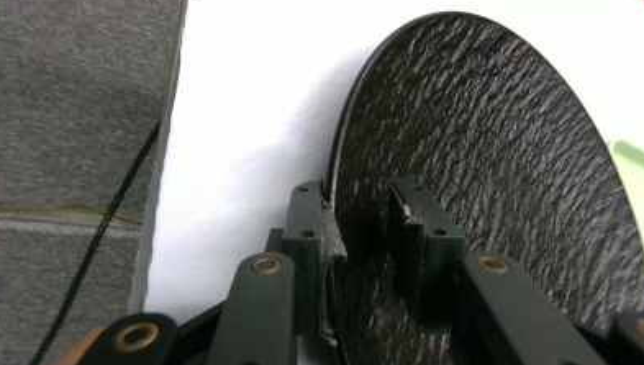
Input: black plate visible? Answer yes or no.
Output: yes
